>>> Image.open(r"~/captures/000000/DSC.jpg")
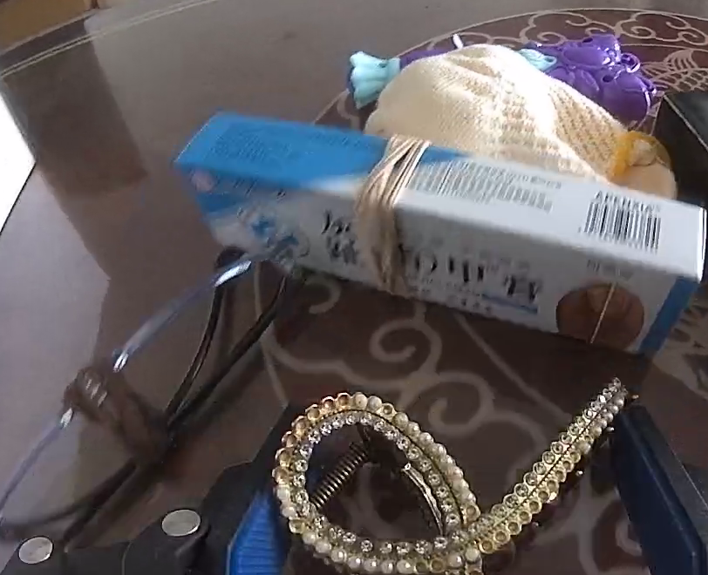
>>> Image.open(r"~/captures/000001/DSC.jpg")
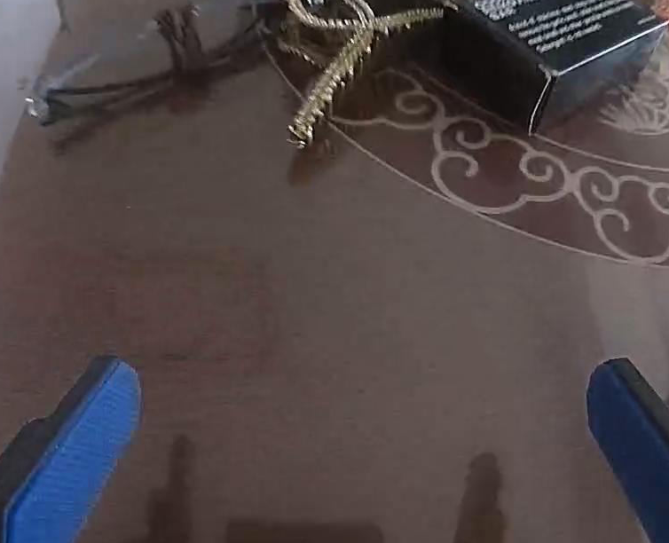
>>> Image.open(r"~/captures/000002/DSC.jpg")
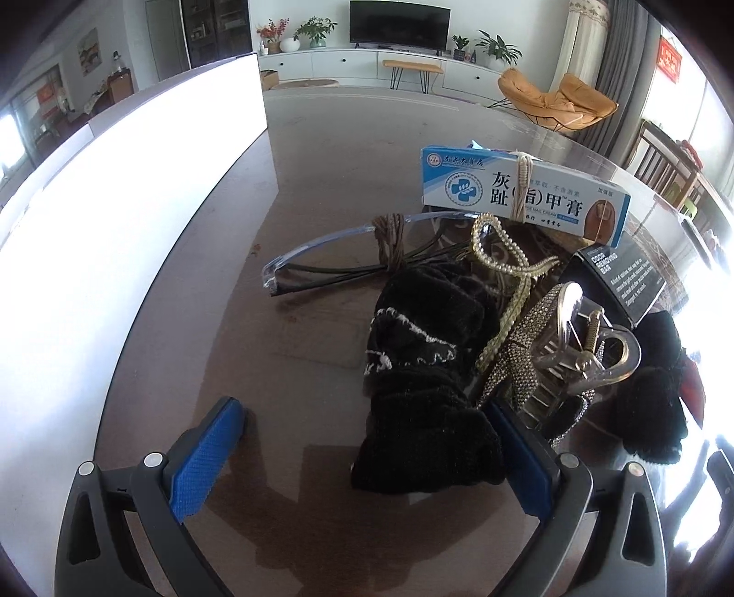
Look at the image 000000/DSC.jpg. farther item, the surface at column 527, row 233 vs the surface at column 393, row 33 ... the surface at column 393, row 33
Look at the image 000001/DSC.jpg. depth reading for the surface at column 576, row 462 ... 14 centimeters
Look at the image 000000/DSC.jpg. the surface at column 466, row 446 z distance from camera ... 13 centimeters
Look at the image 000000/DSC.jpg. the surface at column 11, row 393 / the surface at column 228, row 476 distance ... 15 centimeters
